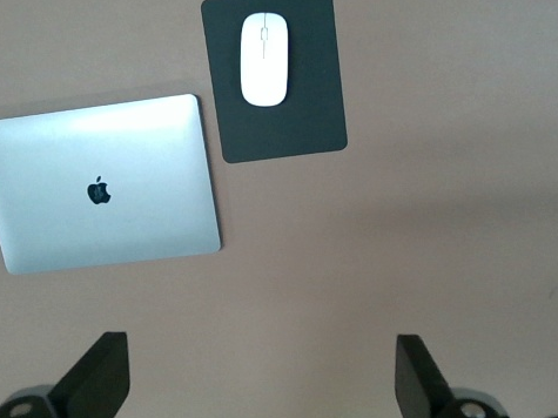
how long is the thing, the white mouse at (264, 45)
around 0.111 m
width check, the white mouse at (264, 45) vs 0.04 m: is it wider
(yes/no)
yes
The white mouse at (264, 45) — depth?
around 0.551 m
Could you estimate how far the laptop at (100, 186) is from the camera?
around 0.605 m
